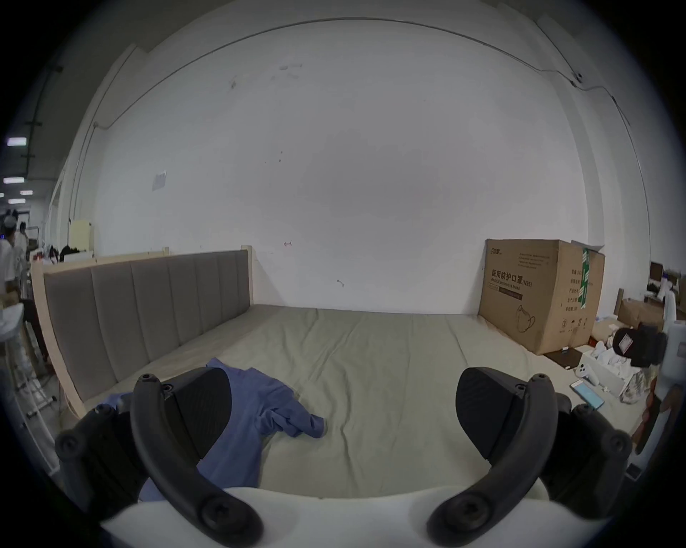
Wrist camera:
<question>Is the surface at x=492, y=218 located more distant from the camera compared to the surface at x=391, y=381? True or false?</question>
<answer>true</answer>
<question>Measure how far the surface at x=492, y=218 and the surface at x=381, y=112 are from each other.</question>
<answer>approximately 100.9 centimetres</answer>
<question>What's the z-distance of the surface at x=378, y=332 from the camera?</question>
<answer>approximately 90.1 centimetres</answer>
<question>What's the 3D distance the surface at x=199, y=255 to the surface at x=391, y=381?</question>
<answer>approximately 91.2 centimetres</answer>
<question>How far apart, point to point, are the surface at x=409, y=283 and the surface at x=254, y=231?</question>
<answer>approximately 103.4 centimetres</answer>
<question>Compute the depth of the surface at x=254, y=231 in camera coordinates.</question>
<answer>approximately 122.4 centimetres</answer>
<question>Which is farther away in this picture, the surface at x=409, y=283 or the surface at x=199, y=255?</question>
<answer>the surface at x=409, y=283</answer>
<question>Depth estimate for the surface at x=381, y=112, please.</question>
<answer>approximately 104.0 centimetres</answer>
